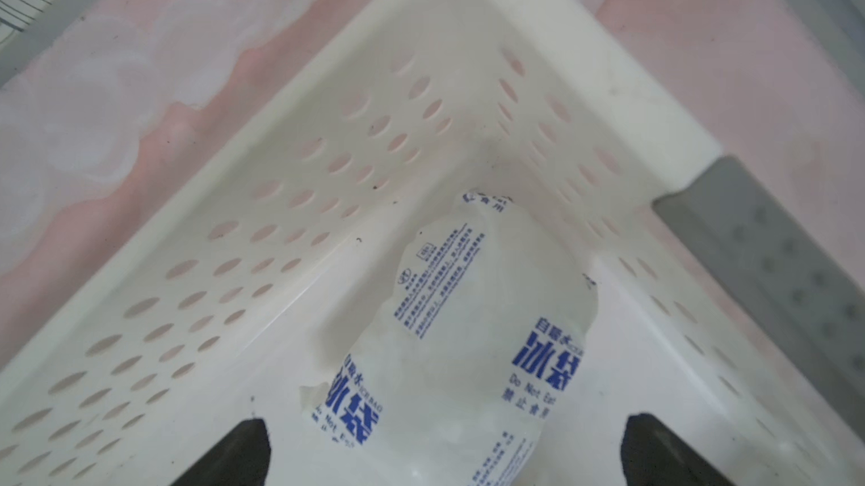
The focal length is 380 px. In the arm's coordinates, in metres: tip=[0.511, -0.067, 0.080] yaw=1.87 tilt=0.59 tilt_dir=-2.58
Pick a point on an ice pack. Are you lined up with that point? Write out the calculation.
Ice pack: at (469, 347)
Where the gripper would land: (455, 406)
Offset right in the image ~ 0.004 m
Offset up in the image ~ 0.017 m
Image right, in the arm's axes = (cos(yaw), sin(yaw)) = (cos(1.87), sin(1.87)) = (-0.295, 0.956)
Image up, in the arm's axes = (-sin(yaw), cos(yaw)) = (-0.956, -0.295)
Move = offset right * image right + offset up * image up = 0.004 * (-0.295, 0.956) + 0.017 * (-0.956, -0.295) = (-0.017, -0.001) m
New position = tip + move = (0.511, -0.067) + (-0.017, -0.001) = (0.494, -0.068) m
Length of the move = sqrt((-0.017)**2 + (-0.001)**2) = 0.017 m
Lined up (within 0.02 m)? 0.017 < 0.02, so yes
